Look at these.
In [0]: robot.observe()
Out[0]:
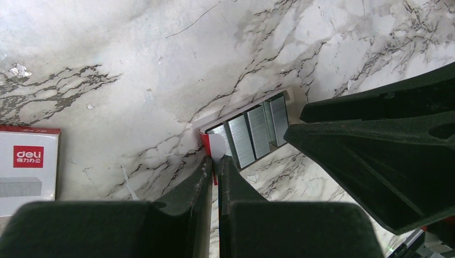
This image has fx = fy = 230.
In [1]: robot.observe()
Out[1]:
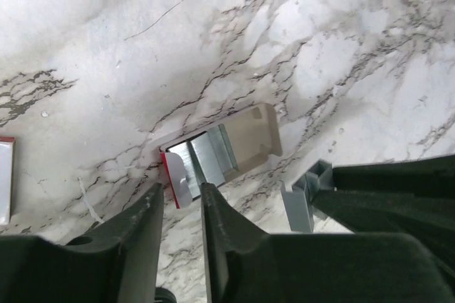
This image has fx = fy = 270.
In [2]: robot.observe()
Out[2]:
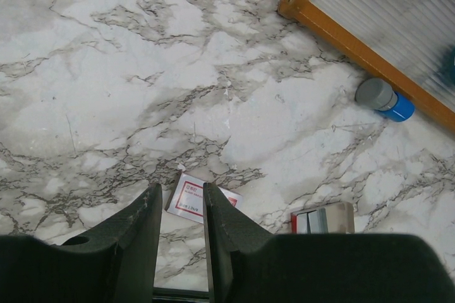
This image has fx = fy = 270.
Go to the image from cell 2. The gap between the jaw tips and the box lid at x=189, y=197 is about 4.3 in.
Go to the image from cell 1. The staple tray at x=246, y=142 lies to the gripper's right.
